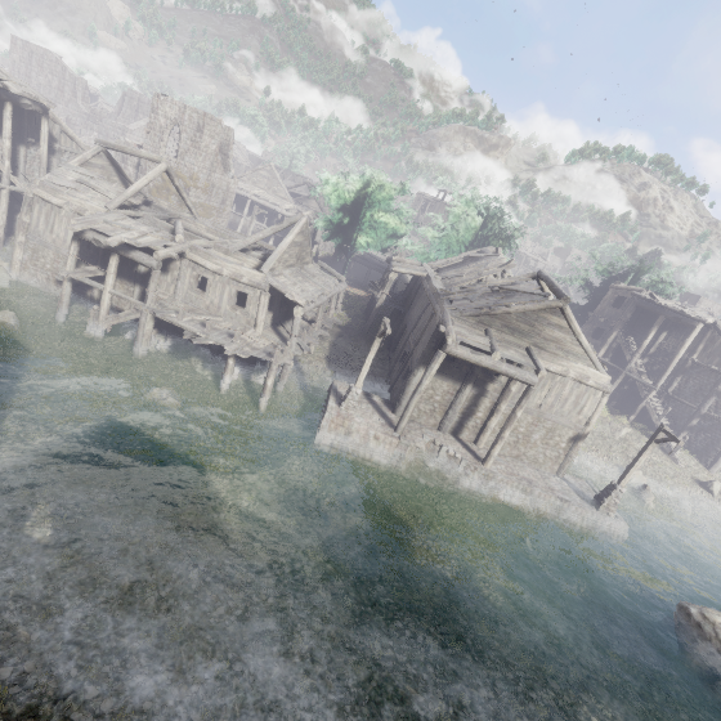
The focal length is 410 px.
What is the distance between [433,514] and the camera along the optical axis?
17280mm

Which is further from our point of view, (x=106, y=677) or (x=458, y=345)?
(x=458, y=345)

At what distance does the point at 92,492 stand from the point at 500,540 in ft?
50.3

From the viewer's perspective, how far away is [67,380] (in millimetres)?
16845

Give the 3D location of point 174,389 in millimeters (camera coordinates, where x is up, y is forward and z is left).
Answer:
(-1363, 18731, 8635)

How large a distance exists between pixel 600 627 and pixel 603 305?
27.0 meters

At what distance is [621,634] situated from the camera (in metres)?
14.7

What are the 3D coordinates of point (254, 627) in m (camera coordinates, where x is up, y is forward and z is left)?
(-6.67, 9.99, 2.66)

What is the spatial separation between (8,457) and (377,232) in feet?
112

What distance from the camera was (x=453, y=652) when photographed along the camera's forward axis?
1148 centimetres

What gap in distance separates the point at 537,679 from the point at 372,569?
5.41 meters

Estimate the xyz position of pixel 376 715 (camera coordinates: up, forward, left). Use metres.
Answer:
(-8.05, 9.12, -0.35)

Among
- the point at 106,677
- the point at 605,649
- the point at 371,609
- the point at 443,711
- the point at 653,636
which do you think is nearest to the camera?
the point at 106,677

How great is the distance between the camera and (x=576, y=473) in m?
25.0

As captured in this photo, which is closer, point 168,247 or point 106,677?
point 106,677

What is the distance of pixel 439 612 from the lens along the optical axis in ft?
41.5

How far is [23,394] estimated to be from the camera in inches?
595

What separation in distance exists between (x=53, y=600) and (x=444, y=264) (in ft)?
96.3

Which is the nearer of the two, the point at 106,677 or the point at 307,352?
the point at 106,677

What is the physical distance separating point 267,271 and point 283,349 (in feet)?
13.6

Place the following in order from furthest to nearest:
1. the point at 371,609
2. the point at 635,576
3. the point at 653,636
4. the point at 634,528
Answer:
the point at 634,528 → the point at 635,576 → the point at 653,636 → the point at 371,609

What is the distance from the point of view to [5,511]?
10.4 meters

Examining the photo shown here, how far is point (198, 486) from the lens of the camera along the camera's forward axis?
1400 cm
